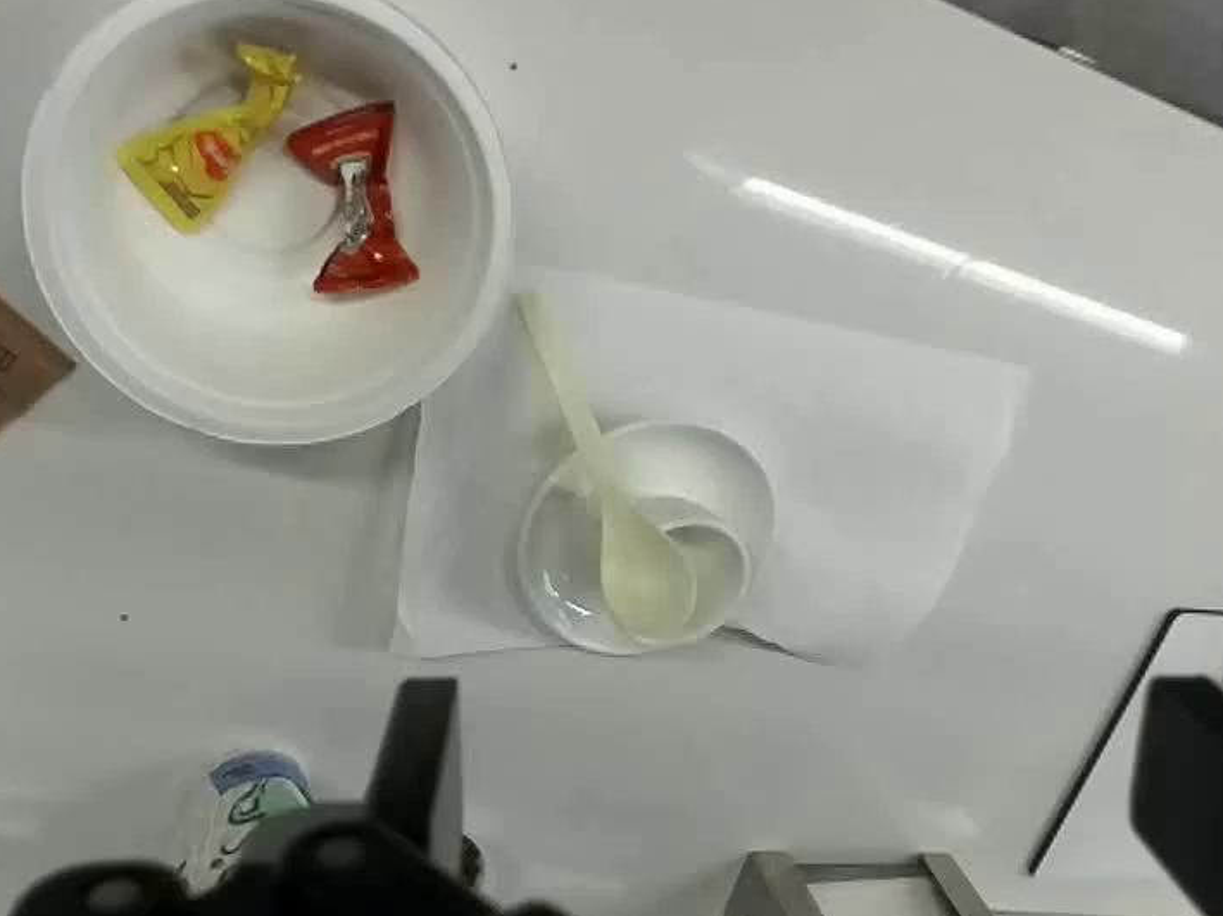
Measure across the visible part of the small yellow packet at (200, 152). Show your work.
True size ≈ 6.8 cm
Edges: (146, 199), (299, 67)
Size in pixels = √((299 − 146)² + (199 − 67)²) = 202 px
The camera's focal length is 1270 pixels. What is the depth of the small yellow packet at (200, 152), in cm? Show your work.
Distance = focal length × true size ÷ size in pixels = 1270 × 6.8 ÷ 202 = 42.8 cm
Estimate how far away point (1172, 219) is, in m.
0.56
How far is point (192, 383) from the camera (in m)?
0.44
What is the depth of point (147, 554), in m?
0.52
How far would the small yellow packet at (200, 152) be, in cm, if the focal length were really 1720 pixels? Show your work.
Distance = focal length × true size ÷ size in pixels = 1720 × 6.8 ÷ 202 = 57.9 cm
